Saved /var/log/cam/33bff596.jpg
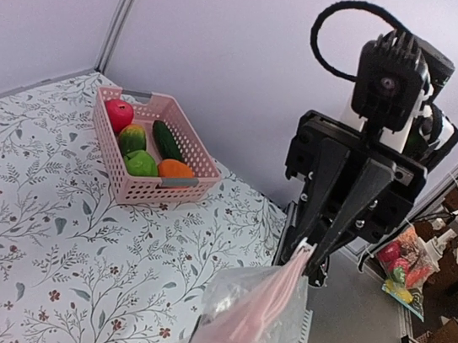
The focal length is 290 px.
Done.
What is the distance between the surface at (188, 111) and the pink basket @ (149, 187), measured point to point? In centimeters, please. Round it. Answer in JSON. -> {"estimate_cm": 38}
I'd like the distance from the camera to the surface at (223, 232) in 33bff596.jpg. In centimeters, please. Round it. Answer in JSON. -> {"estimate_cm": 60}
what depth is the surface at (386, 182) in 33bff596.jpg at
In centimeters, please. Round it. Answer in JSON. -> {"estimate_cm": 16}
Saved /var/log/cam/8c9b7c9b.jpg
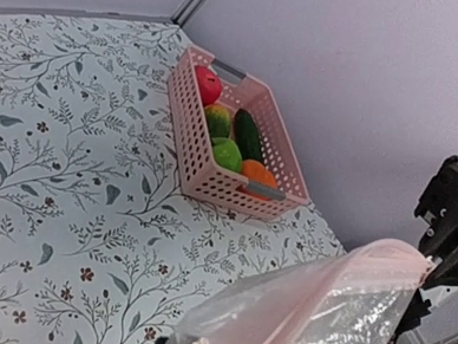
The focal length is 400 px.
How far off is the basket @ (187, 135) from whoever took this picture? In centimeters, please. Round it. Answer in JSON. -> {"estimate_cm": 61}
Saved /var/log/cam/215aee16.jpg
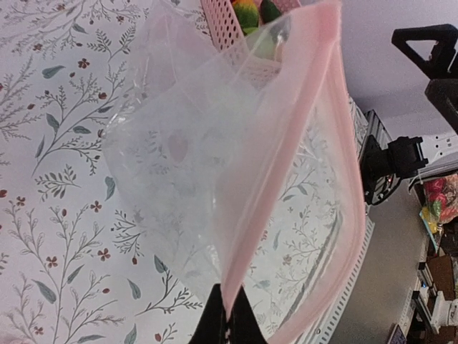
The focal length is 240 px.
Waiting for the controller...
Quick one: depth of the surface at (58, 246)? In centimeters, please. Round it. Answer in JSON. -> {"estimate_cm": 21}
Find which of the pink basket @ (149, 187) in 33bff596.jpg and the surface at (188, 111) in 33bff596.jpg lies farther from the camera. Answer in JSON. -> {"estimate": "surface at (188, 111) in 33bff596.jpg"}
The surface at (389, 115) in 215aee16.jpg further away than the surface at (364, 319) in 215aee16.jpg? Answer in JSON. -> {"estimate": true}
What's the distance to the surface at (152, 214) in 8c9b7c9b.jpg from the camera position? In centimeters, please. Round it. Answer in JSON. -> {"estimate_cm": 52}
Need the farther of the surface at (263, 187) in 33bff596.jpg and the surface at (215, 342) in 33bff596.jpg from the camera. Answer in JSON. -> {"estimate": "surface at (263, 187) in 33bff596.jpg"}
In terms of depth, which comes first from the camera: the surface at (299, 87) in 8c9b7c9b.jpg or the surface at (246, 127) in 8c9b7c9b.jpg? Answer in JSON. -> {"estimate": "surface at (246, 127) in 8c9b7c9b.jpg"}
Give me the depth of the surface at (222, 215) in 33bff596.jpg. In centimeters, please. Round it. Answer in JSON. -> {"estimate_cm": 63}
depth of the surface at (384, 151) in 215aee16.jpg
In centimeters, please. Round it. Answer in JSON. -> {"estimate_cm": 48}
